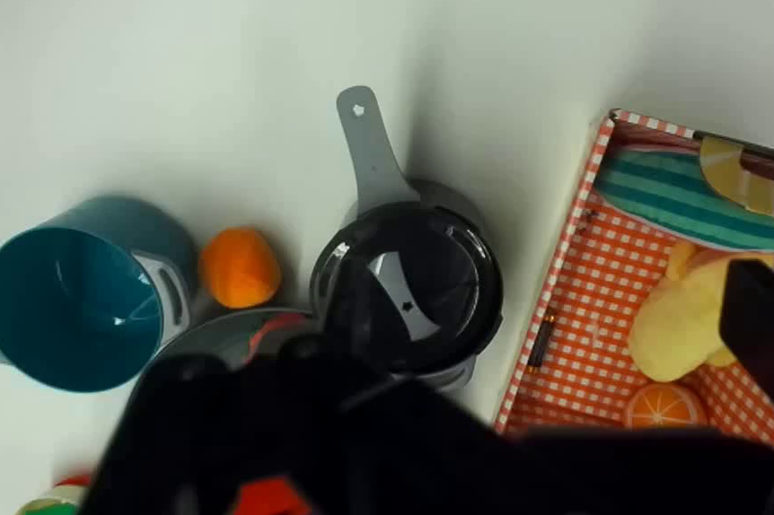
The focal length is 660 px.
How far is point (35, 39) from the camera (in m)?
0.44
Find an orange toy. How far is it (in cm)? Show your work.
Location: (239, 267)
Edges: (221, 233), (256, 304)
Apparent size = sqrt((256 - 221)^2 + (304 - 233)^2) = 79 px
True size ≈ 5.4 cm
Distance from the camera = focal length * true size / apparent size = 660 * 5.4 / 79 = 45.1 cm
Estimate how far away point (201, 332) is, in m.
0.47
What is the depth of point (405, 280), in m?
0.38
